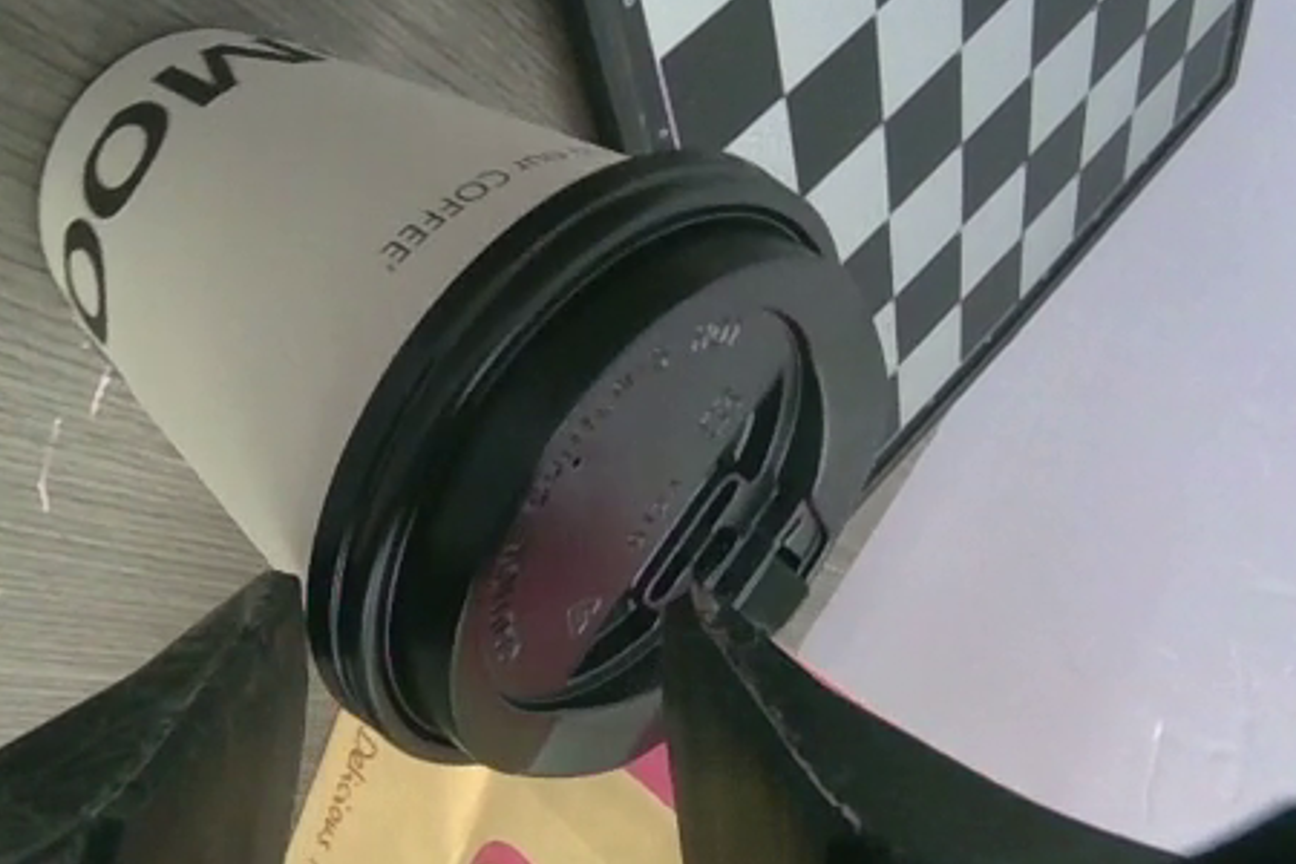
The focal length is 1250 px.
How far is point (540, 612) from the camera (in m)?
0.14
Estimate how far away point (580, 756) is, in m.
0.16
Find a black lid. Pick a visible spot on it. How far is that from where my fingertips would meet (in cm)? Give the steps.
Where the fingertips would meet: pixel (480, 605), depth: about 14.9 cm
Black lid: pixel (626, 421), depth: about 13.3 cm
Ahead = object depth - fingertip depth = 13.3 - 14.9 = -1.6 cm
Right of the fingertips: about 1.6 cm
Down from the fingertips: about -2.1 cm
Distance = sqrt(ahead^2 + right^2 + down^2) = sqrt((-1.6)^2 + 1.6^2 + (-2.1)^2) = 3.1 cm
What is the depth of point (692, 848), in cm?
12.6
